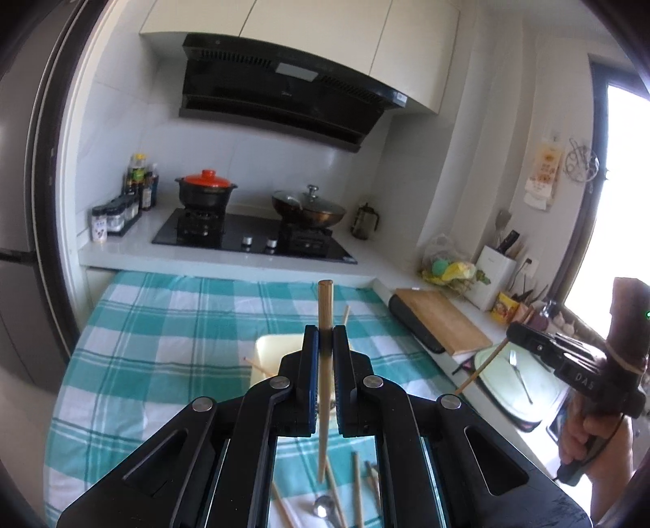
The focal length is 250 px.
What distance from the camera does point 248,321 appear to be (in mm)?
576

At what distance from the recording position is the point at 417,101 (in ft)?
2.693

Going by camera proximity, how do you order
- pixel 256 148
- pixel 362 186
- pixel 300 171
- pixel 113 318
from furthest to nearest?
pixel 362 186 → pixel 300 171 → pixel 256 148 → pixel 113 318

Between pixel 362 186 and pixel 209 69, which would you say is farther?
pixel 362 186

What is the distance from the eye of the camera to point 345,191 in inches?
51.73

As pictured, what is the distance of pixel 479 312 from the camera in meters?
0.858

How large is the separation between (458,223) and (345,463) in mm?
1032

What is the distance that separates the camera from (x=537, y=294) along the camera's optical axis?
0.728 m

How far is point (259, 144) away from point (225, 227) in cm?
44.7

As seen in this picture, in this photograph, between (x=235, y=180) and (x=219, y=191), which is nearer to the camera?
(x=219, y=191)

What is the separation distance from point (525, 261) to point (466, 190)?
411mm

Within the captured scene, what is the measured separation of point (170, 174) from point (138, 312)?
2.586ft

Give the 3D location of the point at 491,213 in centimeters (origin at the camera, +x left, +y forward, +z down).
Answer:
(-70.5, 86.1, -23.0)

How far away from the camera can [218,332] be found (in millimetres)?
511

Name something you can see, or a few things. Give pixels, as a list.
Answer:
- wooden chopstick (324, 366)

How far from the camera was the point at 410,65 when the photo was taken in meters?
0.731

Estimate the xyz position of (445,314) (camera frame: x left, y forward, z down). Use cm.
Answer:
(-38.5, 71.4, 14.3)

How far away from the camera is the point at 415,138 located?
1.023 metres
